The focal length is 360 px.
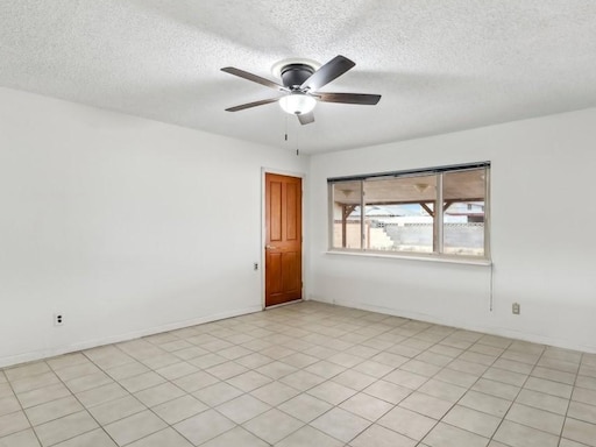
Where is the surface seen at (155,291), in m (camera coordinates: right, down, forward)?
(-1.66, 0.79, 4.20)

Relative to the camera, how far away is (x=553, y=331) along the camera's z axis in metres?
3.80

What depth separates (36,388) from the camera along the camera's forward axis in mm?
2816

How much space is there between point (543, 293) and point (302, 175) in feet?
11.9

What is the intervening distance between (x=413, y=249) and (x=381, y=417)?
9.78 ft

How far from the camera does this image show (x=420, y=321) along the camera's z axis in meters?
4.72

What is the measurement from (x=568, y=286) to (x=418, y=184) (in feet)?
6.80

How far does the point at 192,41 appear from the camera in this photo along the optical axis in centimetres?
229

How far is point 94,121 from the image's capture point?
3.69 m

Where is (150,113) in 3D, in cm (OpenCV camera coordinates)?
(-159, -119, 386)

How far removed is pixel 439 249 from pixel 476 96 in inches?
84.5

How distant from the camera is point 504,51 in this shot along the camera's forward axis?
94.4 inches

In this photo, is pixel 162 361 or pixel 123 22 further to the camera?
pixel 162 361

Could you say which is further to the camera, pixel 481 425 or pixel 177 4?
pixel 481 425

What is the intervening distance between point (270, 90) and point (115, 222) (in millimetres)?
2208

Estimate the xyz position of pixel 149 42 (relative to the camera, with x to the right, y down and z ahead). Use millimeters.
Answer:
(-964, -1176, 2322)

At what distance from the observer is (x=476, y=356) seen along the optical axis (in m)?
3.51

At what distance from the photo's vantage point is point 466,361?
11.1 feet

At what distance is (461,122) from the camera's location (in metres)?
4.07

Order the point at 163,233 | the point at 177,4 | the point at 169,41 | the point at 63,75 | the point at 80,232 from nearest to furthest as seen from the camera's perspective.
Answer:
1. the point at 177,4
2. the point at 169,41
3. the point at 63,75
4. the point at 80,232
5. the point at 163,233

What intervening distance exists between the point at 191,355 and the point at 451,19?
3449mm

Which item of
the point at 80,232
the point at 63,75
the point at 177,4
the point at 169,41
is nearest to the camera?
the point at 177,4

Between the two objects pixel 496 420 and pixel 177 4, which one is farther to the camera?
pixel 496 420
